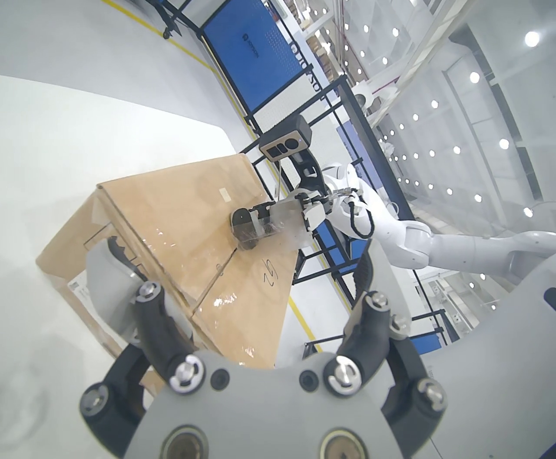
[INFO] the spot at pixel (143, 96) z-depth (m): 1.40
[INFO] the spot at pixel (272, 7) z-depth (m): 2.49
[INFO] point-to-point distance the spot at pixel (272, 7)–the spot at pixel (383, 343) (m): 3.82
[INFO] far object the spot at pixel (162, 310) vs the spot at pixel (292, 342): spot at pixel (292, 342)
